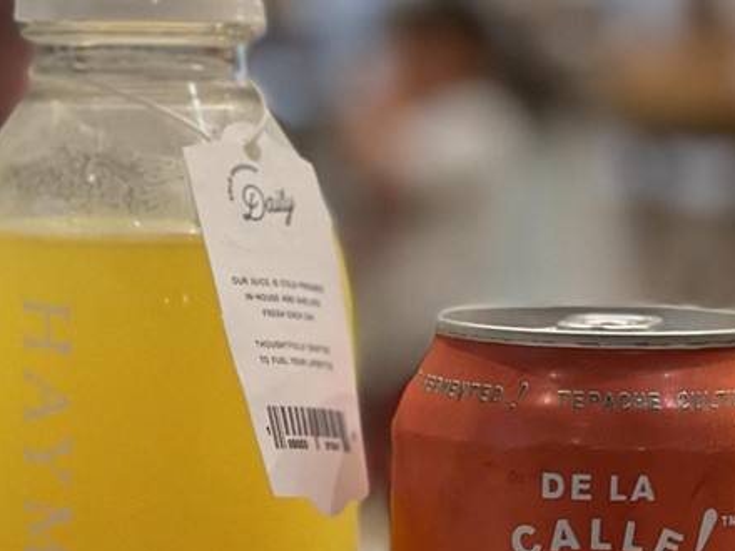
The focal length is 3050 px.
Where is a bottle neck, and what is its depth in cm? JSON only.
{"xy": [137, 55], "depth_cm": 49.7}
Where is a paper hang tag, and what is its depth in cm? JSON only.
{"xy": [283, 313], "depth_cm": 50.2}
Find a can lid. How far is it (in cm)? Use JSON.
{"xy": [610, 326], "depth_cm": 47.8}
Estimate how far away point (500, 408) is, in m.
0.467
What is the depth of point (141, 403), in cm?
48.9
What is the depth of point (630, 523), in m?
0.461
